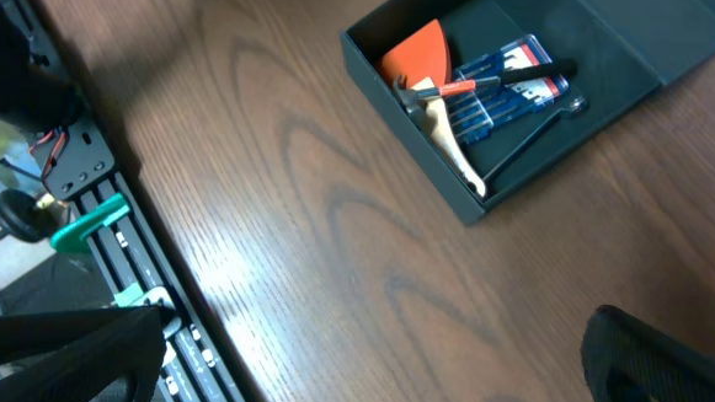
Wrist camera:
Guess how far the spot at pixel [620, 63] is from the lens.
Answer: 0.339 m
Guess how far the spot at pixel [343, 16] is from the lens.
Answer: 0.441 m
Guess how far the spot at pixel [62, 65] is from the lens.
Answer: 0.425 m
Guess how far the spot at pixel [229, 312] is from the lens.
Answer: 0.378 m
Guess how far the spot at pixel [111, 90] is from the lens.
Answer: 0.439 m
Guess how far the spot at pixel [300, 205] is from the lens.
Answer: 0.397 m
